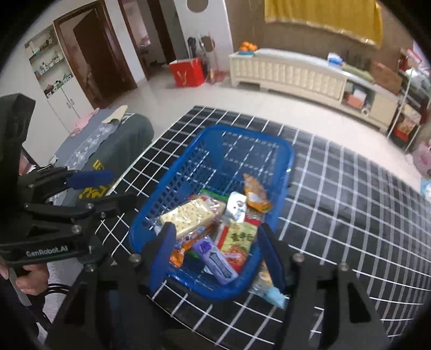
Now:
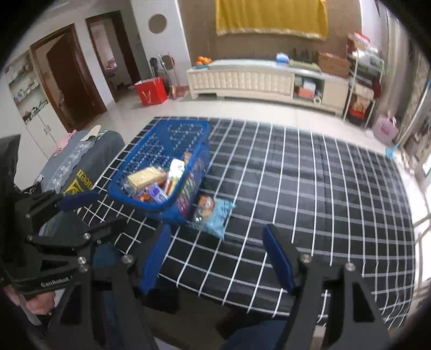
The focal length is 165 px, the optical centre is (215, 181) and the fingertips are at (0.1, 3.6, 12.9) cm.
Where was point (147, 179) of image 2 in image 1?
[192, 223]
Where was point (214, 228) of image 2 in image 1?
[276, 299]
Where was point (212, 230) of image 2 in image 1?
[273, 300]
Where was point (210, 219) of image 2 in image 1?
[271, 290]
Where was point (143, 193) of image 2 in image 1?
[184, 243]
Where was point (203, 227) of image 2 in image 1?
[262, 295]
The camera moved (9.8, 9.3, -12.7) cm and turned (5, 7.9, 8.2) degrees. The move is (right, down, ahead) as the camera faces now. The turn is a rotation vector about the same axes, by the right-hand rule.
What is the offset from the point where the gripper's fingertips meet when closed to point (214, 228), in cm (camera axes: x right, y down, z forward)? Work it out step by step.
Match in image 1: (276, 299)
Lens distortion: too large to triangulate
Estimated depth: about 30.9 cm
Right of the camera: about -0.2 cm
Down from the camera: about 9.2 cm
Offset = (right, down, depth) - fingertips = (-0.2, 9.2, 30.9) - (0.1, 3.6, 12.9) = (-0.3, 5.6, 18.0) cm
Would closing now pinch that exact spot? no
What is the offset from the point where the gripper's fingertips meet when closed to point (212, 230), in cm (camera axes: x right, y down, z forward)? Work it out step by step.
Match in image 1: (273, 300)
Lens distortion: too large to triangulate
Estimated depth: about 31.2 cm
Right of the camera: about -0.7 cm
Down from the camera: about 9.6 cm
Offset = (right, down, depth) - fingertips = (-0.7, 9.6, 31.2) - (0.1, 3.6, 12.9) = (-0.8, 6.0, 18.3) cm
Would closing now pinch that exact spot? no
